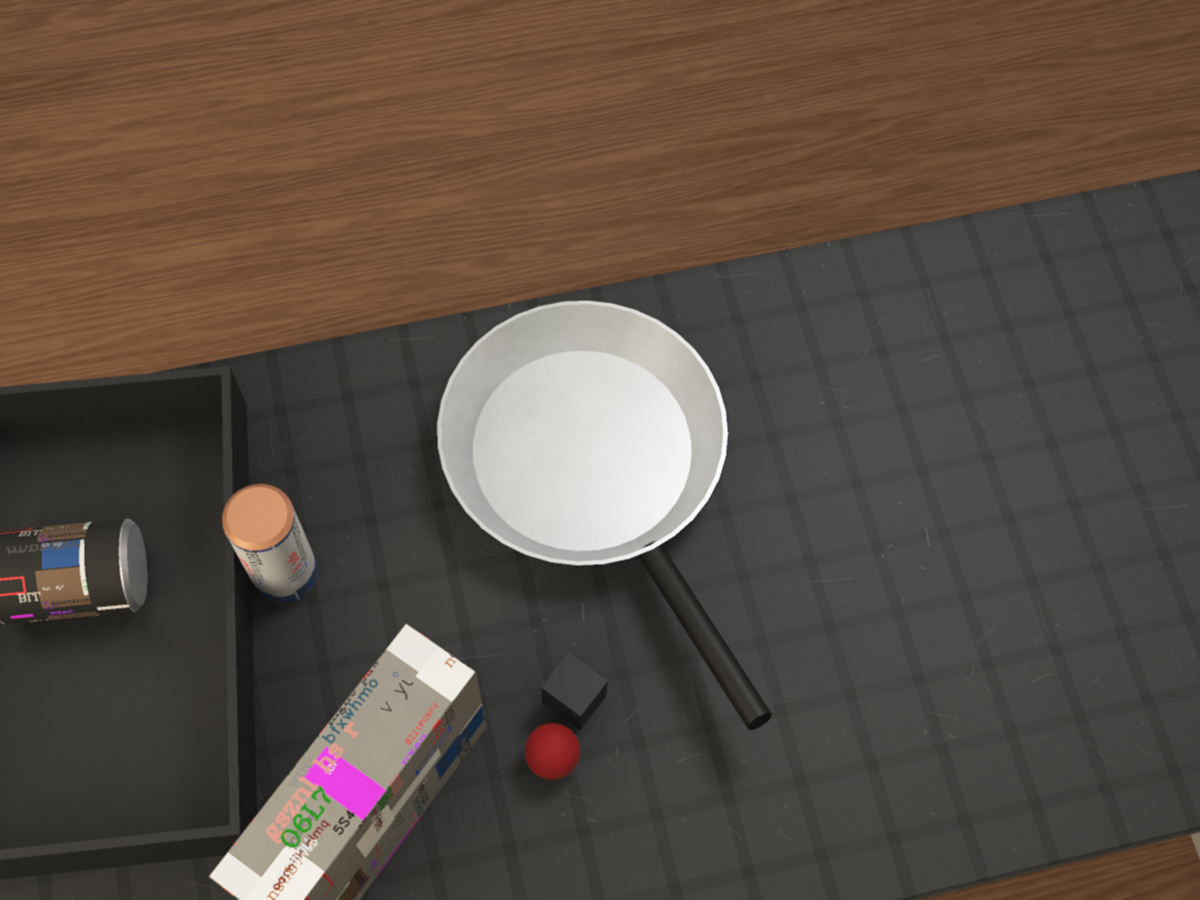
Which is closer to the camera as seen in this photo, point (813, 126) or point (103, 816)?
point (103, 816)

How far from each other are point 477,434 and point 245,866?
0.44m

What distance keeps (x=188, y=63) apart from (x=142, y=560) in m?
1.30

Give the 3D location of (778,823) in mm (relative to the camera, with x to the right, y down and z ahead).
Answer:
(138, 290, 1241)

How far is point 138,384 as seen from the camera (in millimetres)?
1304

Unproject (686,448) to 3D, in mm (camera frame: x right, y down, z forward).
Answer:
(74, -1, 1363)

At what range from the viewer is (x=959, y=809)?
124.7 centimetres

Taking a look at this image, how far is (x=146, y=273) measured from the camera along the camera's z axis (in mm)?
2243

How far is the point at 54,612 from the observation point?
4.097ft

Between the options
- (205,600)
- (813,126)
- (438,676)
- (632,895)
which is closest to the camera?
(438,676)

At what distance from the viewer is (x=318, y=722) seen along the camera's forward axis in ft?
4.15

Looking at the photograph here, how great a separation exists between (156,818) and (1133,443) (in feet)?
2.83

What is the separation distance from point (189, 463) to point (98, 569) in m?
0.15

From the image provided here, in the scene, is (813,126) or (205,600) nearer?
(205,600)

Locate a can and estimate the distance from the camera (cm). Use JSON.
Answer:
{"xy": [71, 571], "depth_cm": 123.4}

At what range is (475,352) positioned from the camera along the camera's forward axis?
135.3cm

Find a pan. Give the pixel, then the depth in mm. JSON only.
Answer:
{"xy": [593, 450], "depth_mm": 1360}

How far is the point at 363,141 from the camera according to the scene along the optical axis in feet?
7.67

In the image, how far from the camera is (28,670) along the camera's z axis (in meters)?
1.28
